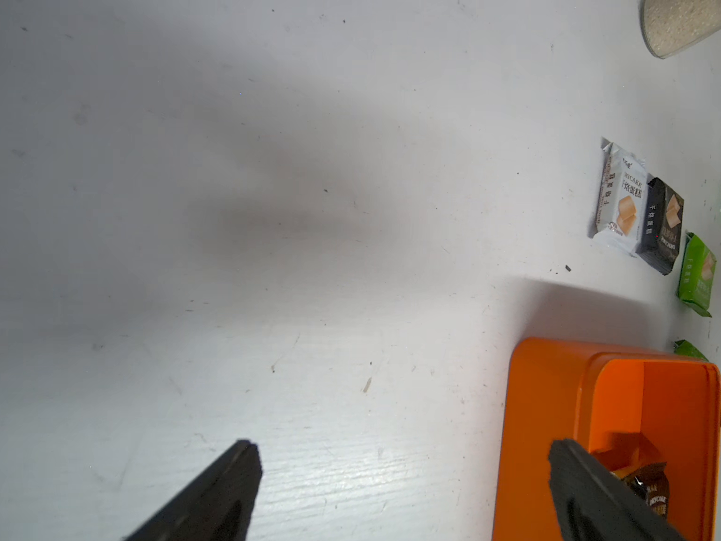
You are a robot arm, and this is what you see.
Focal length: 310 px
Prompt: If I slice the image with a vertical cut through the gripper, which piece, right or left, would not contain the green packet at (699,261)?
Response: left

Prompt: If you stood opposite the camera facing the lens, which side is the green packet at (699,261) on, right or left?
Response: left

Prompt: If someone wants to set a spoon beside the white packet at (624,178) on the same side as the gripper, which side, left or right, in the camera's view should they use?
Response: left

